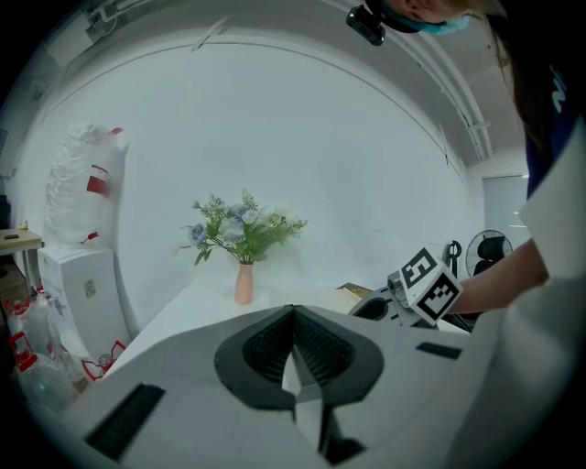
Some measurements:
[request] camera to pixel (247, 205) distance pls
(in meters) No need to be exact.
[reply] approx. 0.36 meters
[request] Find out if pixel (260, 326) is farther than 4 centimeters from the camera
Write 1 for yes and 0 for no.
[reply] 1
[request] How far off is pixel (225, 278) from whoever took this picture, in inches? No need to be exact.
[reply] approx. 20 inches
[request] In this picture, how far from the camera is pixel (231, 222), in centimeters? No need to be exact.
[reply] approx. 31 centimeters
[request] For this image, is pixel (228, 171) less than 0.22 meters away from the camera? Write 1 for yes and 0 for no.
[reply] 0
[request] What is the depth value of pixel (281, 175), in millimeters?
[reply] approx. 538 millimeters
